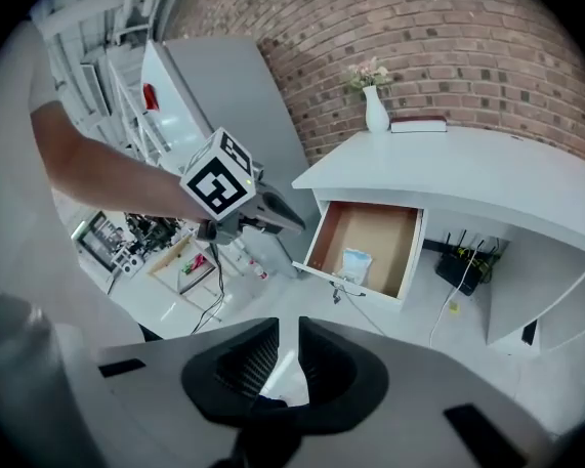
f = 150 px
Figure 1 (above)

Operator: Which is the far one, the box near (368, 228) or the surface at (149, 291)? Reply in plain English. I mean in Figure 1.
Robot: Between the surface at (149, 291) and the box near (368, 228), the one that lies farther from the camera is the surface at (149, 291).
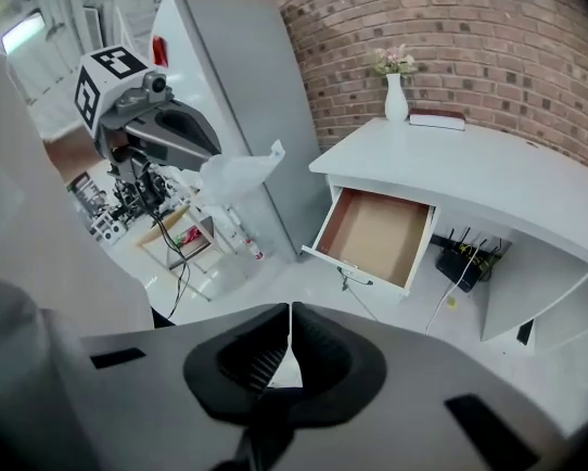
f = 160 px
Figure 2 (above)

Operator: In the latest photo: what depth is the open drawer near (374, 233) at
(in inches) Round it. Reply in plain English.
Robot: The image puts the open drawer near (374, 233) at a depth of 23 in.
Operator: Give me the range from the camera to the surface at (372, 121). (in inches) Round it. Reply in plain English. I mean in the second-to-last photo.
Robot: From where the picture was taken, the surface at (372, 121) is about 25 in away.
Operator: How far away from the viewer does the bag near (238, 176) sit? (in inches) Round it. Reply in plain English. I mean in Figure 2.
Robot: The bag near (238, 176) appears at a camera distance of 6 in.
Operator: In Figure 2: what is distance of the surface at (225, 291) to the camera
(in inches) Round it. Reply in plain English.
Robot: The surface at (225, 291) appears at a camera distance of 51 in.
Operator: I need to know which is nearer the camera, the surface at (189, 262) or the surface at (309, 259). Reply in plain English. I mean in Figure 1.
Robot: Of the surface at (189, 262) and the surface at (309, 259), the one in front from the camera's view is the surface at (309, 259).
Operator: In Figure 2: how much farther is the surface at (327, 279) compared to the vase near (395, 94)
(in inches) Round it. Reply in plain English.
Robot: Depth-wise, the surface at (327, 279) exceeds the vase near (395, 94) by 24 in.
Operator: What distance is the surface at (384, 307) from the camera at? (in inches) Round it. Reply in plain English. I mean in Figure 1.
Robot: The camera's distance to the surface at (384, 307) comes out to 32 in.
